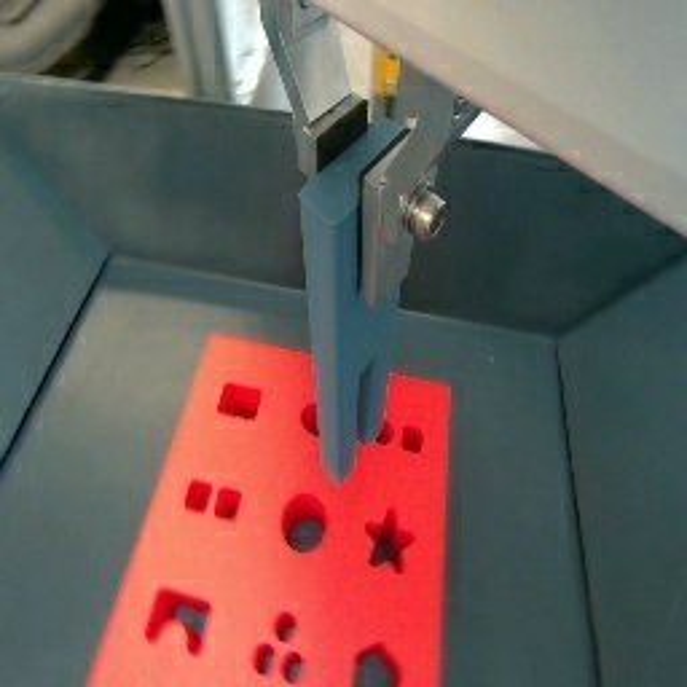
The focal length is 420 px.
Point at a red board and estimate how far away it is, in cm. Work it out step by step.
Position in the image: (248, 567)
Endpoints: (149, 510), (444, 520)
Span in the image = sqrt((444 - 149)**2 + (520 - 510)**2) = 295 px
Real span ~ 23.1 cm
Depth = focal length * real span / span in the image = 420 * 23.1 / 295 = 32.9 cm
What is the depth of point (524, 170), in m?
0.379
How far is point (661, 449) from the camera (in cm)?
34.0
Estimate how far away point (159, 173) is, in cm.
44.0
